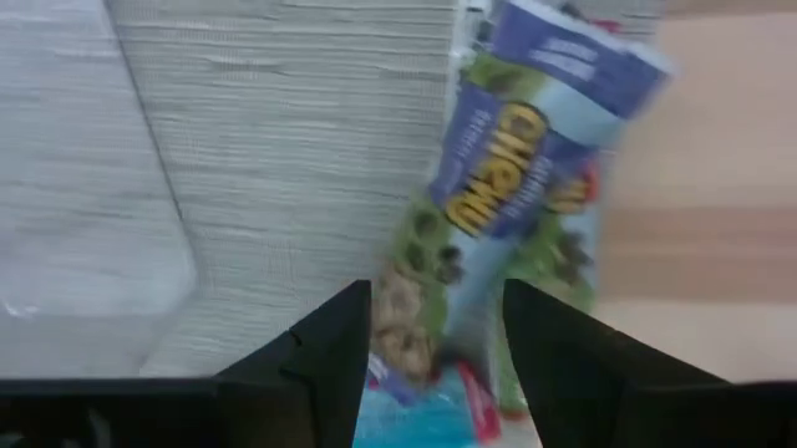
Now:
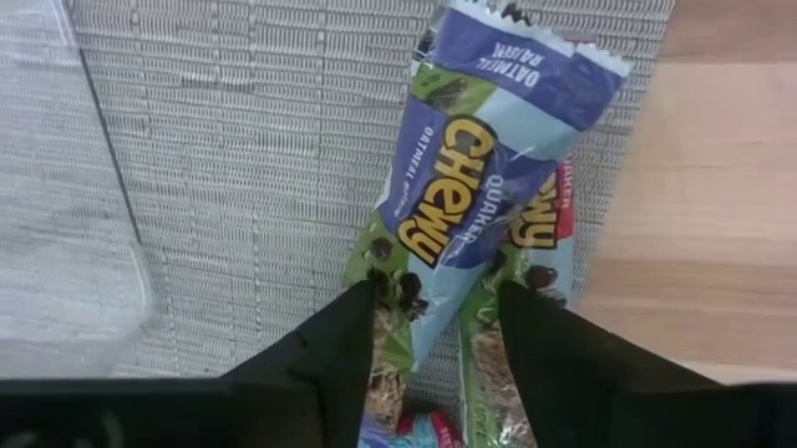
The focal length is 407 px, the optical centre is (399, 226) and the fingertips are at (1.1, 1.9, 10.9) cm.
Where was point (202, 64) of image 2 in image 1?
[232, 47]
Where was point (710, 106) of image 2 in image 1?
[711, 60]
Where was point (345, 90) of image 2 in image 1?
[374, 64]
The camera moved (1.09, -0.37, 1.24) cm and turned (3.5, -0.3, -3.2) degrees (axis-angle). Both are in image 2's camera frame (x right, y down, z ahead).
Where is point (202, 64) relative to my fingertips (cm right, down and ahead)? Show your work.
Match in image 1: (232, 47)
Lens distortion: small
Corrected for the turn = (232, 47) rotated by (-3.5, 0.3, 3.2) degrees = (248, 68)
Parallax in x = 248 - 202 = 46 px
Pixels from centre = 248 - 399 = -151 px
Depth = (focal length * move right - pixels from centre * move ahead) / parallax = (407 * 1.09 - (-151) * 1.24) / 46 = (443.63 - (-187.24)) / 46 = 630.87 / 46 = 13.7 cm
Right of the camera = (x - centre x) * depth / focal length = (202 - 399) * 13.7 / 407 = -6.6 cm
Down from the camera = (y - centre y) * depth / focal length = (64 - 226) * 13.7 / 407 = -5.5 cm
From the fingertips = (right, down, depth) - fingertips = (-6.6, -5.5, 13.7) - (1.1, 1.9, 10.9) = (-7.7, -7.4, 2.8) cm
Would the fingertips close on that exact spot? no
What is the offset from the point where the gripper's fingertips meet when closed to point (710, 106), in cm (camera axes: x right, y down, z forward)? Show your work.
Match in image 1: (711, 60)
Lens distortion: small
Corrected for the turn = (711, 60) rotated by (-3.5, 0.3, 3.2) degrees = (716, 105)
Parallax in x = 716 - 710 = 6 px, too small to triangulate
Depth ~ 11.4 cm
Right of the camera = (x - centre x) * depth / focal length = (710 - 399) * 11.4 / 407 = 8.7 cm
Down from the camera = (y - centre y) * depth / focal length = (106 - 226) * 11.4 / 407 = -3.4 cm
From the fingertips = (right, down, depth) - fingertips = (8.7, -3.4, 11.4) - (1.1, 1.9, 10.9) = (7.6, -5.3, 0.5) cm
Would the fingertips close on that exact spot? no
